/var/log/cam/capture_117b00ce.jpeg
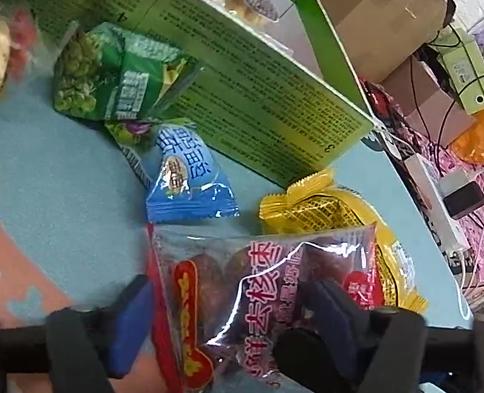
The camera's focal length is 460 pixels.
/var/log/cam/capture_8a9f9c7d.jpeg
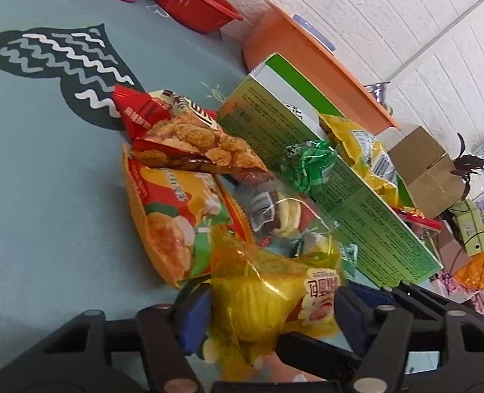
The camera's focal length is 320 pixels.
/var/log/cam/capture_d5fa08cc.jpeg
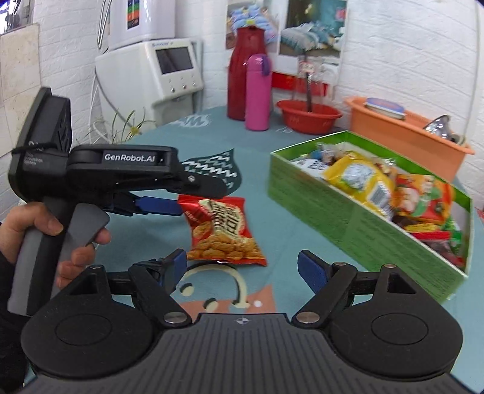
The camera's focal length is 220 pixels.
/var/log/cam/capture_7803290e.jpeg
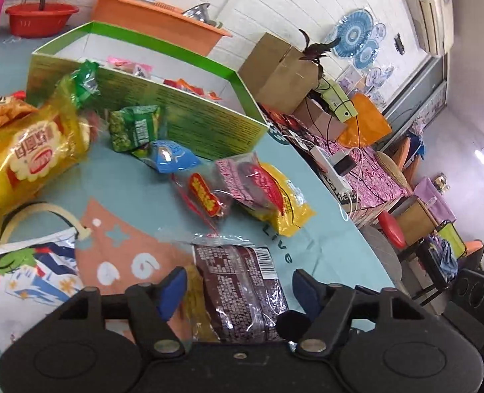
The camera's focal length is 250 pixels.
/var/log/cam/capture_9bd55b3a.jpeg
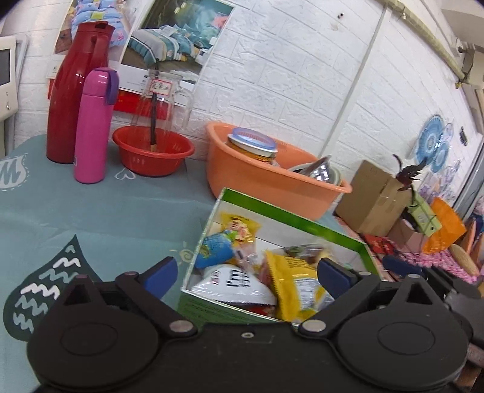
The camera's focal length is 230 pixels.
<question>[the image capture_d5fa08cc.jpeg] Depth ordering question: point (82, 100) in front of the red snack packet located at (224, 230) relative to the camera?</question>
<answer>no</answer>
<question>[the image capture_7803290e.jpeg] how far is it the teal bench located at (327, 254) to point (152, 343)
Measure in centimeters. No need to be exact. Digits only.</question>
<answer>27</answer>
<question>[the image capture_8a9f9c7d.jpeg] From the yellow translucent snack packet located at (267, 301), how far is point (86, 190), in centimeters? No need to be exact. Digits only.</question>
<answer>11</answer>
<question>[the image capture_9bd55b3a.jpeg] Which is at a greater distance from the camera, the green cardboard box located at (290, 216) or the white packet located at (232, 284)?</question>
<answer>green cardboard box</answer>
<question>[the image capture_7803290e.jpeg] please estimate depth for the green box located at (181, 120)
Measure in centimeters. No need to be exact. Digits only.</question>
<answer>24</answer>
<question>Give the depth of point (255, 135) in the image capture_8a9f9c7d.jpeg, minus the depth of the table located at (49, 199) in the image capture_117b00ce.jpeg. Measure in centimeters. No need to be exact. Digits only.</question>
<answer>9</answer>
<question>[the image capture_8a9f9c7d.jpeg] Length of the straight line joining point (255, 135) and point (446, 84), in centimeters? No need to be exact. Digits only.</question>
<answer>80</answer>
